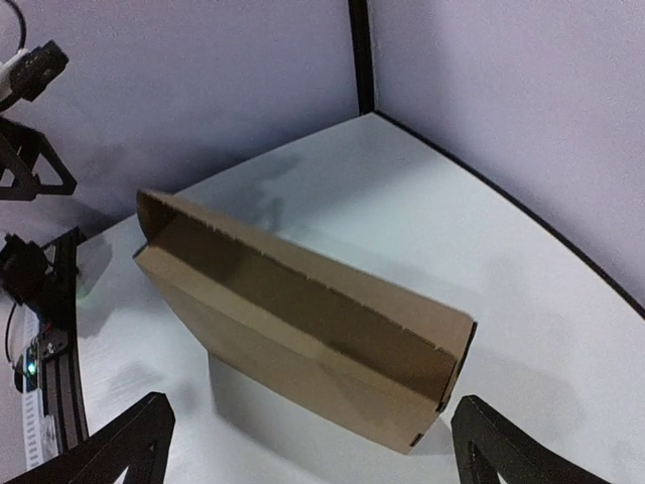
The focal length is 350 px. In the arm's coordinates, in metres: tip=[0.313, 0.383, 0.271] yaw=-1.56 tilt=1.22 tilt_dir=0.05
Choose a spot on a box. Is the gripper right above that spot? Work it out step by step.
Box: pixel (302, 323)
Going straight down, the gripper lands at: (342, 483)
Gap right in the picture ~ -0.016 m
Gap up in the picture ~ 0.082 m
Picture right, in the arm's axes = (cos(yaw), sin(yaw)) = (cos(-1.56), sin(-1.56)) = (0.011, -1.000)
Picture up, in the arm's axes = (-sin(yaw), cos(yaw)) = (1.000, 0.011)
Move = gap right * picture right + gap up * picture up = -0.016 * (0.011, -1.000) + 0.082 * (1.000, 0.011) = (0.082, 0.017) m
New position = tip + move = (0.313, 0.383) + (0.082, 0.017) = (0.395, 0.400) m
Length of the move = sqrt(0.082**2 + 0.017**2) = 0.084 m
Lined up (within 0.02 m)? 0.084 >= 0.02, so no
